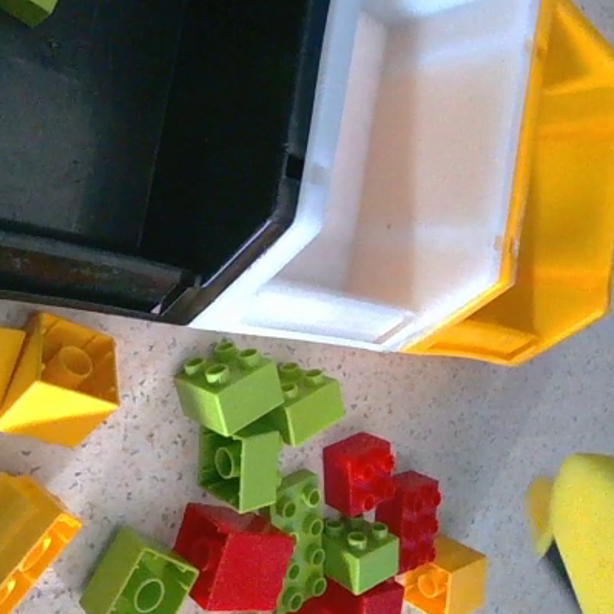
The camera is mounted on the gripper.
**Is the width of the lime green block at (360, 546) shorter than 80 millimeters?**
yes

**When the glossy yellow-orange block at (17, 528) is the comparison point, does the lime green block at (360, 546) sit closer to the camera or farther from it?**
farther

**If you use the red block at (239, 554) as a reference, is the glossy yellow-orange block at (17, 528) on the left or the right in the photo?**
left

